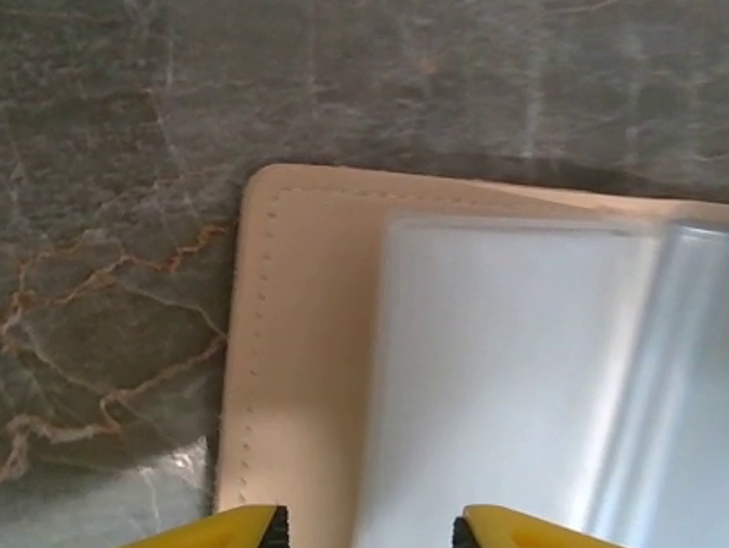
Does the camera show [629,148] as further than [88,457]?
Yes

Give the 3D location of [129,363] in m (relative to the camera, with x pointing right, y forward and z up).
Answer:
(-0.033, 0.097, -0.013)

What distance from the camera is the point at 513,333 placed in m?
0.117

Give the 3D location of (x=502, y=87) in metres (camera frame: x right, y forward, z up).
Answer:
(0.022, 0.108, 0.029)

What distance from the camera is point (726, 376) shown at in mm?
141

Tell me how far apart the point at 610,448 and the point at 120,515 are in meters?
0.090

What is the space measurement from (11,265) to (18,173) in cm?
1.2

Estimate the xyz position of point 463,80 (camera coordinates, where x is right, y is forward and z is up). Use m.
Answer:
(0.015, 0.105, 0.029)

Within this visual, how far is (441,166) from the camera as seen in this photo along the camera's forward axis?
0.354 ft

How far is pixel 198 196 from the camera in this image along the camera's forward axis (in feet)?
0.309

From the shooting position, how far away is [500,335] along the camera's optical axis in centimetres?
11.6

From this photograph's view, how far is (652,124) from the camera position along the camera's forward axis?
4.81 inches

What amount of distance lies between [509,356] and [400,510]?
3.3cm

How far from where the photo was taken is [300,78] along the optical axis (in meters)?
0.095

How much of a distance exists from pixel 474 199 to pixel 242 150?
0.122 feet

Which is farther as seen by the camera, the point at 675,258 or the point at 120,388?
the point at 675,258

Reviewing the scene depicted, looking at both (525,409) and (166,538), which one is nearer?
(166,538)

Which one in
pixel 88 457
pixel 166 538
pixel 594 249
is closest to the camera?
pixel 166 538

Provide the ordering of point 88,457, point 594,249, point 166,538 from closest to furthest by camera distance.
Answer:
1. point 166,538
2. point 88,457
3. point 594,249

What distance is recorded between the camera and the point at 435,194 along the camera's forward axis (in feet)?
0.348

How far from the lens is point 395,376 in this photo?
0.366ft
